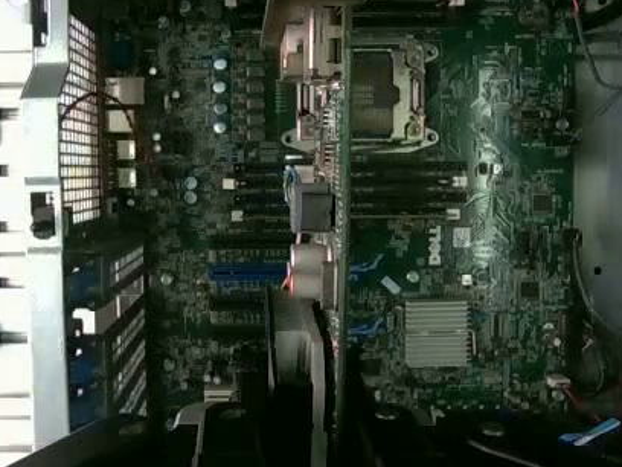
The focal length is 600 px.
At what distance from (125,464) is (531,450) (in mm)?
65

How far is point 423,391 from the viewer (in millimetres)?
416

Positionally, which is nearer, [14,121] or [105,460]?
[105,460]

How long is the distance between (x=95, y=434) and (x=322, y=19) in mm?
94

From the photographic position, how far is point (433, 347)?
410mm

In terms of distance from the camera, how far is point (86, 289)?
285 millimetres

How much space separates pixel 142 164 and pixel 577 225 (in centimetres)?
29.8

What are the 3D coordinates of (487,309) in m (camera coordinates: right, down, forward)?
(0.117, 0.050, 0.414)

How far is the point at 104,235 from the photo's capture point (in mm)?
334

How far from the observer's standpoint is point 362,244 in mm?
404

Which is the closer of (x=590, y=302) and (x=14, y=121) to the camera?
(x=14, y=121)

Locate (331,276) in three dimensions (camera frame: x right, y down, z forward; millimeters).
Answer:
(5, 10, 140)

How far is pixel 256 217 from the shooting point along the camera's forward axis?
0.393 metres

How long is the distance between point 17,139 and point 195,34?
0.478ft

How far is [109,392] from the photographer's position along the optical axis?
0.300 m

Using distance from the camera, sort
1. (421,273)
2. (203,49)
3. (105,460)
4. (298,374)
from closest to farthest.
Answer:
(105,460), (298,374), (203,49), (421,273)

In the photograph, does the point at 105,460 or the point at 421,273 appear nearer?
the point at 105,460

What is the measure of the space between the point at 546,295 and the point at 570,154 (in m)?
0.095

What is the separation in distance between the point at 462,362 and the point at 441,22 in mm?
224

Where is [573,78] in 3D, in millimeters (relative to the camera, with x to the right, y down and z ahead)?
(172, -102, 402)

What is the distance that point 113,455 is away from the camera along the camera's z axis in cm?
9.2

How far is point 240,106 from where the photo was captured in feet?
1.272

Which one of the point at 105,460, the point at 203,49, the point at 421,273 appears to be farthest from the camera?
the point at 421,273
